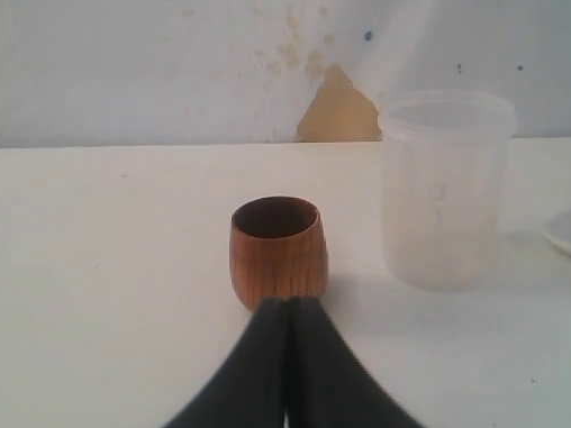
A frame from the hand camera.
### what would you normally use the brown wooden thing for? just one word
drinking

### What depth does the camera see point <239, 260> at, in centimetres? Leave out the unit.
38.5

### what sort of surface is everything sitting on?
it's all on a plain, pale tabletop.

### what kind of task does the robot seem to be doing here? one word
grasping

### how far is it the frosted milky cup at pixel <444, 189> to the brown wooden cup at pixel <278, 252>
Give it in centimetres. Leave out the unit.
12.6

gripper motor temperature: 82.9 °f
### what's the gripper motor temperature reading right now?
82.9 °f

